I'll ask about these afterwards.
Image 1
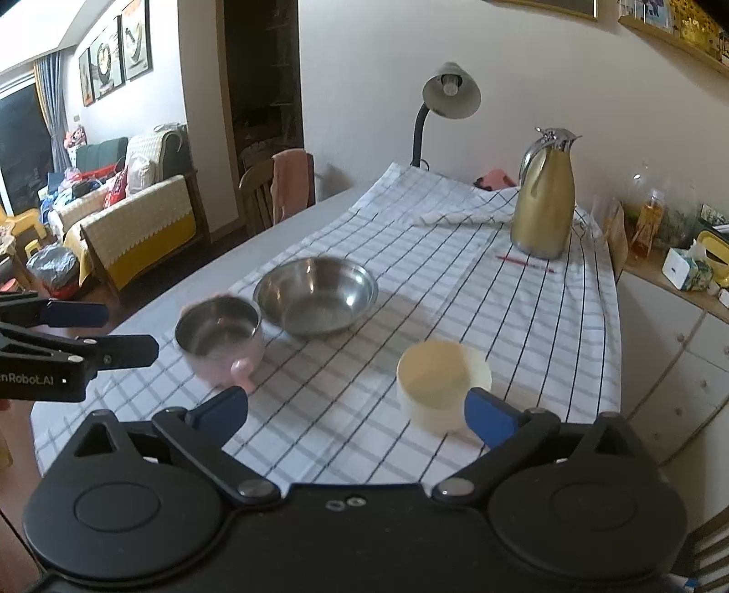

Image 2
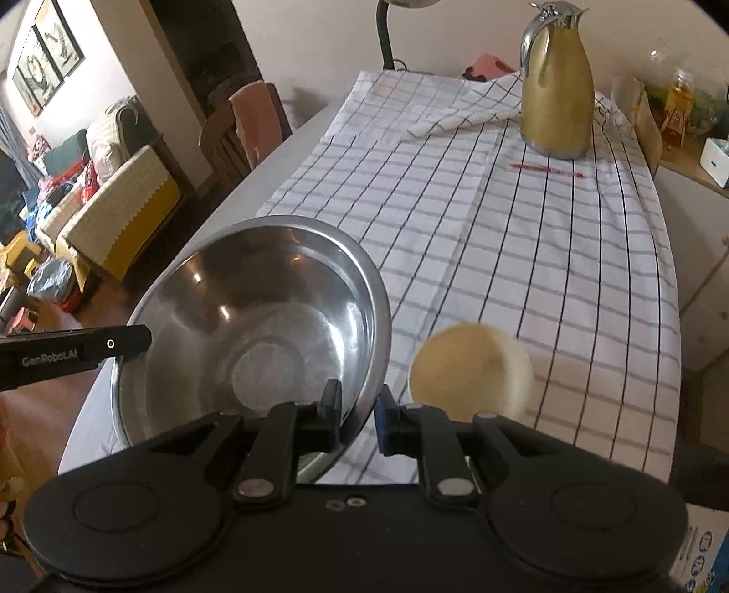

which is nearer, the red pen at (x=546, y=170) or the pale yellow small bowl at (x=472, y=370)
Should be the pale yellow small bowl.

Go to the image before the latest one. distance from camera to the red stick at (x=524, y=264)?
0.683 meters or so.

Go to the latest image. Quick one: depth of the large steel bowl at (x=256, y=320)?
Roughly 0.201 meters.

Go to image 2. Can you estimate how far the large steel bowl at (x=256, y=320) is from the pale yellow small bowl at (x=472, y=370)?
That's roughly 0.238 meters.

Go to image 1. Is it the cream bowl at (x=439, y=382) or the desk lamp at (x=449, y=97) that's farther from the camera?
The farther one is the desk lamp.

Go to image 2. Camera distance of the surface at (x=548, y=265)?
Its depth is about 0.395 meters.

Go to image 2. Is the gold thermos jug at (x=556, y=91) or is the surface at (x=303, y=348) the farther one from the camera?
The gold thermos jug at (x=556, y=91) is the more distant one.

